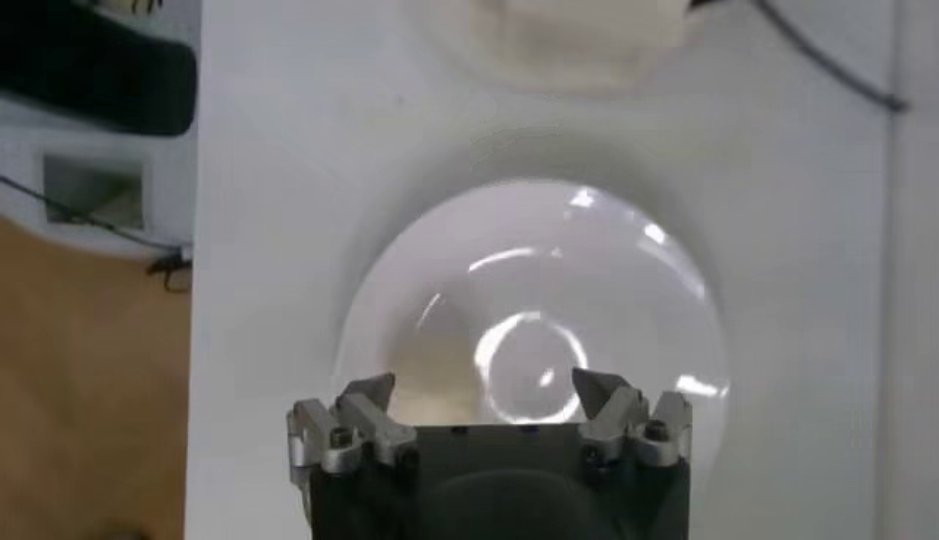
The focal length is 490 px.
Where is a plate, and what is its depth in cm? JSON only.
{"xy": [533, 283], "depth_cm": 40.0}
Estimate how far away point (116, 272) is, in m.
1.07
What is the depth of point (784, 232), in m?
0.42
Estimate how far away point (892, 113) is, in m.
0.43
